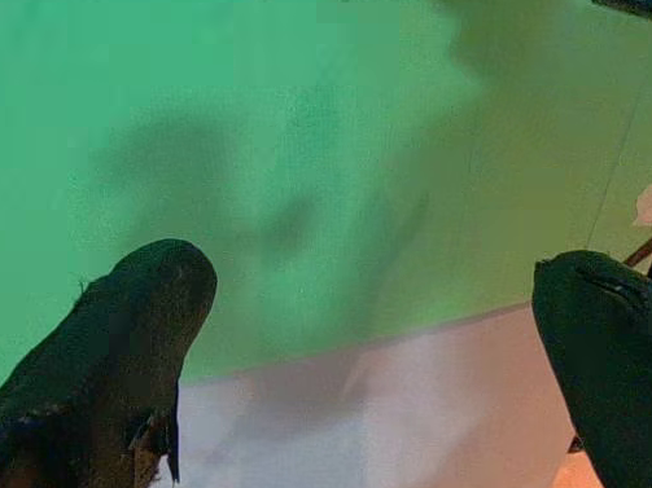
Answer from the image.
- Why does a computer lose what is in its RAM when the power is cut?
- Ordinary RAM needs constant power to hold its data.
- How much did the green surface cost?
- Can't tell from the photo
- How far off is the point at (257, 193) from whoever took this picture? Report lengths in cm. Answer in JSON.
- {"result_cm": 30.0}
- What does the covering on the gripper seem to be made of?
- Dark fabric or cloth-like tape
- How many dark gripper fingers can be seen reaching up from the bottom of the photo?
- There are two dark gripper fingers.
- Has the spot seen at (394, 387) got more than 22 cm of space between it and the camera? Answer in JSON.
- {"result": true}
